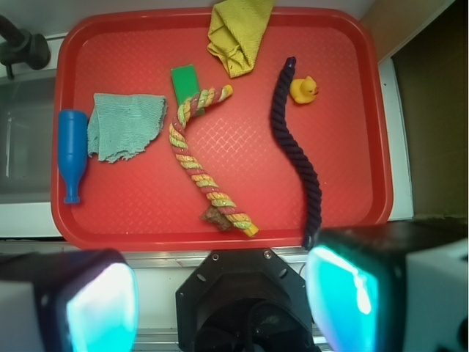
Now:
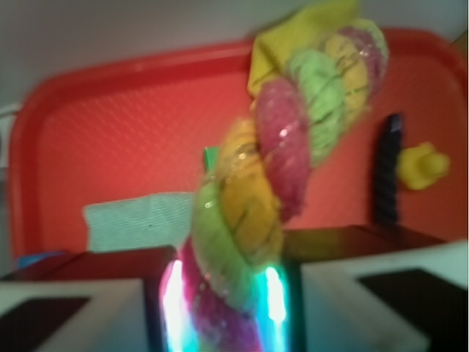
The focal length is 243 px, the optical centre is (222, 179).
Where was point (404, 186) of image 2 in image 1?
[293, 101]
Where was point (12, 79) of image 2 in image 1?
[66, 15]
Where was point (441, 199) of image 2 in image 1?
[320, 114]
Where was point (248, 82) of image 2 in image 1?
[208, 32]
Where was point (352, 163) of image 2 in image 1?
[264, 86]
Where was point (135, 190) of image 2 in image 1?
[133, 87]
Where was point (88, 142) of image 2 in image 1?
[108, 58]
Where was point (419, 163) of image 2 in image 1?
[301, 86]
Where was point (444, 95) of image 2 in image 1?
[336, 53]
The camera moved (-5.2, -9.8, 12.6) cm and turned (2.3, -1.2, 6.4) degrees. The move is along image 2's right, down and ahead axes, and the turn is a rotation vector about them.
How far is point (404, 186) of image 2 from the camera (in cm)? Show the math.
Same point in image 1: (293, 101)
Lens distortion: too large to triangulate
Depth ≈ 17.6 cm
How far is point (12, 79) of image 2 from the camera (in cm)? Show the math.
Same point in image 1: (66, 15)
Lens distortion: too large to triangulate
Depth ≈ 17.4 cm
